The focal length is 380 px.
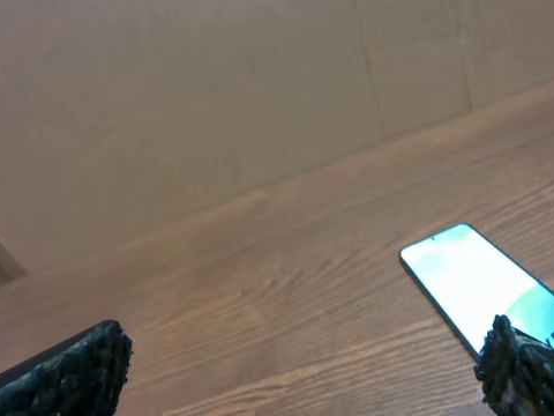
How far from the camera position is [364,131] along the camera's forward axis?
60.2 centimetres

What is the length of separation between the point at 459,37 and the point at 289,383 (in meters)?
0.54

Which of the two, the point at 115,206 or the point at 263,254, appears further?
the point at 115,206

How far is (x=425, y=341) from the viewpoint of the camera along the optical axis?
272 millimetres

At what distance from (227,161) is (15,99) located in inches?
12.22

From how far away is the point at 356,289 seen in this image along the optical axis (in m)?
0.35

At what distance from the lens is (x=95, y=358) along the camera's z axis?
3.42 inches

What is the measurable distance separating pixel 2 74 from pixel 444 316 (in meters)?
0.64

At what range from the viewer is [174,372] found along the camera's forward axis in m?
0.35

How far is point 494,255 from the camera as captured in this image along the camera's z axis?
0.30 m

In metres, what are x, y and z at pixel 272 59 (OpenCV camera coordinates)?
(-0.005, -0.218, 0.555)

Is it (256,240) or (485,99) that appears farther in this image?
(485,99)

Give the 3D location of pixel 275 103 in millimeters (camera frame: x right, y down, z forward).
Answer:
(-1, -161, 581)

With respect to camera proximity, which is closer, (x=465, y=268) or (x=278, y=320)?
(x=465, y=268)

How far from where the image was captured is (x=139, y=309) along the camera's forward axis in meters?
0.47

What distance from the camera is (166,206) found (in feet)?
2.13

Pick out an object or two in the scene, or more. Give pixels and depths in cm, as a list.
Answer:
- phone (500, 288): 27.5 cm

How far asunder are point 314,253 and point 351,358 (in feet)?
0.49
